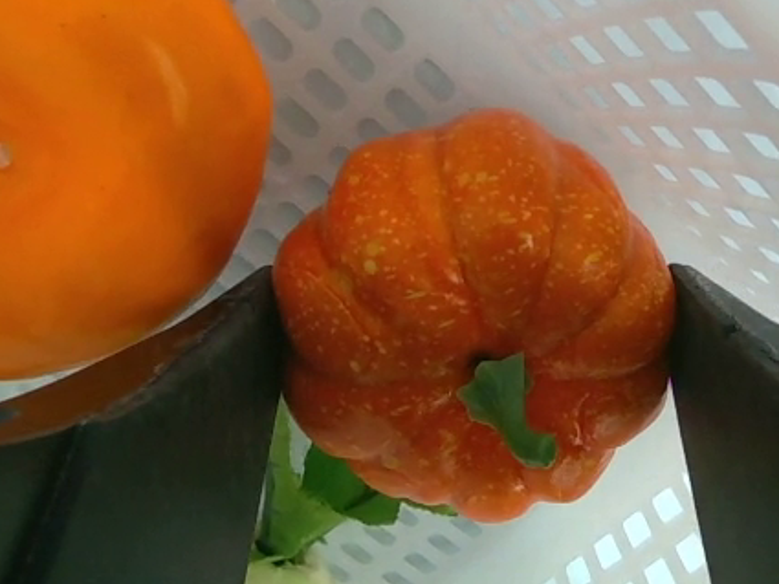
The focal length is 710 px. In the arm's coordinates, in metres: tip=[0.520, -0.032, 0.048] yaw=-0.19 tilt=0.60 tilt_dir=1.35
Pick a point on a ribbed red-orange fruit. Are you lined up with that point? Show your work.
Ribbed red-orange fruit: at (464, 271)
Spot straight below the gripper: (479, 283)
Error right in the image ≈ -0.003 m
Error up in the image ≈ 0.016 m
Image right, in the arm's axes = (cos(yaw), sin(yaw)) = (cos(-0.19), sin(-0.19)) = (0.982, -0.189)
Image up, in the arm's axes = (-sin(yaw), cos(yaw)) = (0.189, 0.982)
Move = error right × image right + error up × image up = -0.003 × (0.982, -0.189) + 0.016 × (0.189, 0.982) = (0.000, 0.016) m
New position = tip + move = (0.520, -0.032) + (0.000, 0.016) = (0.520, -0.016) m
Distance to move = √(0.000² + 0.016²) = 0.016 m
Lined up (within 0.02 m)? 0.016 < 0.02, so yes
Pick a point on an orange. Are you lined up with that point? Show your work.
Orange: at (54, 107)
Spot straight below the gripper: (479, 283)
Error right in the image ≈ -0.063 m
Error up in the image ≈ 0.043 m
Image right, in the arm's axes = (cos(yaw), sin(yaw)) = (cos(-0.19), sin(-0.19)) = (0.982, -0.189)
Image up, in the arm's axes = (-sin(yaw), cos(yaw)) = (0.189, 0.982)
Move = error right × image right + error up × image up = -0.063 × (0.982, -0.189) + 0.043 × (0.189, 0.982) = (-0.054, 0.054) m
New position = tip + move = (0.520, -0.032) + (-0.054, 0.054) = (0.466, 0.022) m
Distance to move = √((-0.054)² + 0.054²) = 0.076 m
Lined up (within 0.02 m)? 0.076 ≥ 0.02, so no
